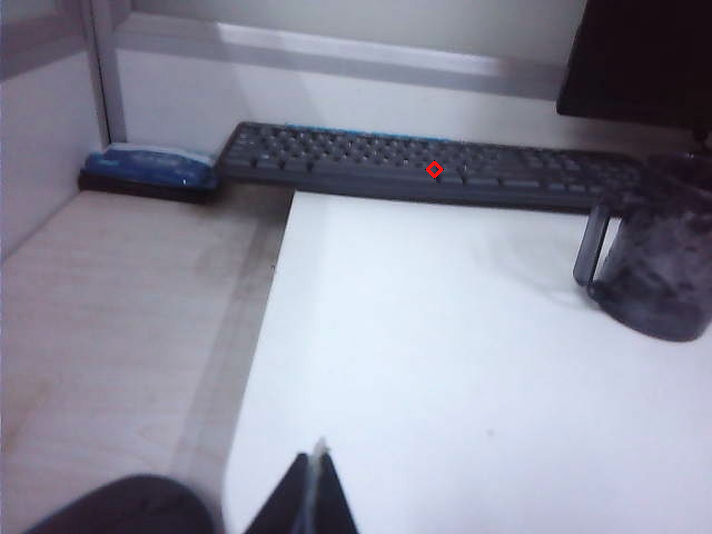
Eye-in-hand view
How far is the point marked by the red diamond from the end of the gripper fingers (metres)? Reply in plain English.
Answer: Something like 0.402 meters.
